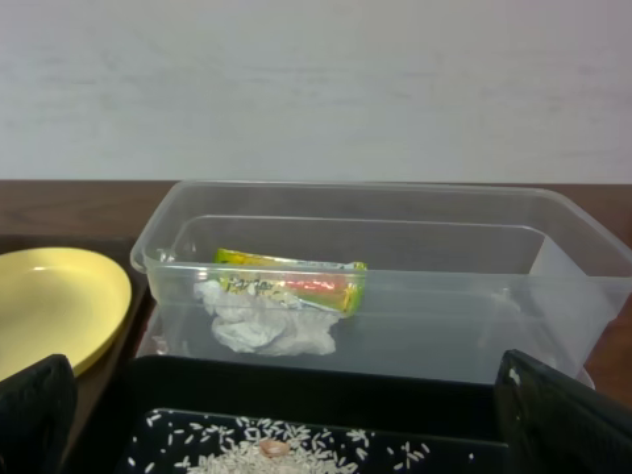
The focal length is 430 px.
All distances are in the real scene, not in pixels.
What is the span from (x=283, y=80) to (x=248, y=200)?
25.4 centimetres

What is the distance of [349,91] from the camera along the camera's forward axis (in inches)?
21.98

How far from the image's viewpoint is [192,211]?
0.34 meters

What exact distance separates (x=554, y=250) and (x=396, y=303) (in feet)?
0.53

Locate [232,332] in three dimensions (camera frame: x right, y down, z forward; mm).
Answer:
(-58, 65, 289)

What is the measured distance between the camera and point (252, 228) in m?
0.37

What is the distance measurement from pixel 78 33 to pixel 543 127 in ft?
2.02

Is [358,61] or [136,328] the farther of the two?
[358,61]

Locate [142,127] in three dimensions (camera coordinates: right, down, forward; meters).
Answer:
(-0.235, -0.149, 0.559)

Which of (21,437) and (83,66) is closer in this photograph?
(21,437)

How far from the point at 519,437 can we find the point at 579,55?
61.1 centimetres

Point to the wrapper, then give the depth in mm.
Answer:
(287, 278), 261 mm

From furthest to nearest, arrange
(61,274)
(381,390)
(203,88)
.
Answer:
(203,88) > (61,274) > (381,390)

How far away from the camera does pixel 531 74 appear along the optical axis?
566mm

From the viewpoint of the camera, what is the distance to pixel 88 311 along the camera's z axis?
343 millimetres

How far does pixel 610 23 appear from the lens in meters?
0.54

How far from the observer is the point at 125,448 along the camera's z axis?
0.25 m

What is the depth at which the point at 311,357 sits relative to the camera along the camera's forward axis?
0.30 meters
